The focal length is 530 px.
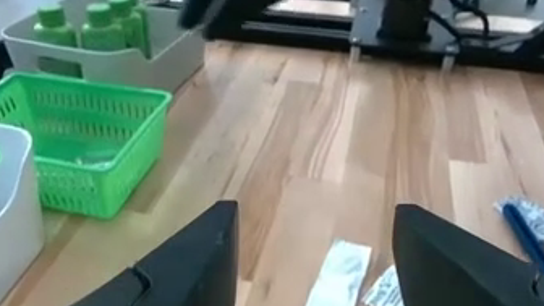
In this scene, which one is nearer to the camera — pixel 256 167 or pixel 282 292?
pixel 282 292

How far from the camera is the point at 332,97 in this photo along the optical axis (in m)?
0.55

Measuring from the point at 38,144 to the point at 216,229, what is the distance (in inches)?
16.79

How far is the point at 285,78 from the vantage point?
584 millimetres

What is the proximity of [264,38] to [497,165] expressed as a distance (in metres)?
0.33

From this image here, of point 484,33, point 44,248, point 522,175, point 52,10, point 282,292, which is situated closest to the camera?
point 282,292

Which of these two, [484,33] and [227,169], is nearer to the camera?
[227,169]

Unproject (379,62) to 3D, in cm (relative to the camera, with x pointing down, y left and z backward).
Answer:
(-10.8, -12.8, -62.3)

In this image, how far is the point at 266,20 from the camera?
0.69 m

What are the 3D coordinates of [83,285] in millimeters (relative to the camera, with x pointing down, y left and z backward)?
(85, 121, -337)

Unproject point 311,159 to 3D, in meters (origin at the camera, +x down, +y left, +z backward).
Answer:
(0.005, -0.034, -0.456)

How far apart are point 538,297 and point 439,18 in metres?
0.60

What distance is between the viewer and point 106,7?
0.48m

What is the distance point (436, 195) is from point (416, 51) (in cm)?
24.8

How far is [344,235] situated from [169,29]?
13.31 inches

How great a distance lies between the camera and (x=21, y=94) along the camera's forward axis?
46.0cm

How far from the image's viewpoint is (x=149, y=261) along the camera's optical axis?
78 mm

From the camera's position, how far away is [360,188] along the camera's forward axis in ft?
1.39

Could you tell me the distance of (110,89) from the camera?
1.463ft

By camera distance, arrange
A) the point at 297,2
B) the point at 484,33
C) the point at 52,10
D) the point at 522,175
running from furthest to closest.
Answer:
the point at 297,2, the point at 484,33, the point at 52,10, the point at 522,175

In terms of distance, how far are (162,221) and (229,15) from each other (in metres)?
0.16

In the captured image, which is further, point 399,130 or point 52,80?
point 399,130

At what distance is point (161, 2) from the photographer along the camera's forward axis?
2.012 ft
